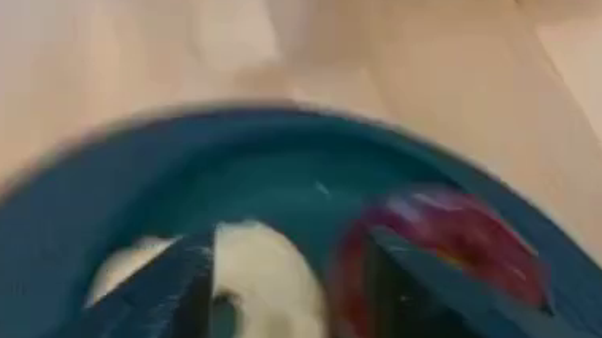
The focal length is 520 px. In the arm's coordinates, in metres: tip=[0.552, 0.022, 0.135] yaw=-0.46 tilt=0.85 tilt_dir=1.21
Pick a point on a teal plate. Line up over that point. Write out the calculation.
Teal plate: pixel (288, 167)
Where the gripper would land: (297, 334)
Offset right in the image ~ 0.000 m
Offset up in the image ~ 0.079 m
Image right, in the arm's axes = (cos(yaw), sin(yaw)) = (cos(-0.46), sin(-0.46)) = (0.896, -0.444)
Image up, in the arm's axes = (-sin(yaw), cos(yaw)) = (0.444, 0.896)
Move = offset right * image right + offset up * image up = 0.000 * (0.896, -0.444) + 0.079 * (0.444, 0.896) = (0.035, 0.071) m
Target = tip + move = (0.552, 0.022) + (0.035, 0.071) = (0.587, 0.093) m
Distance to move = sqrt(0.035**2 + 0.071**2) = 0.079 m
Lined up already (within 0.02 m)? 0.079 >= 0.02, so no
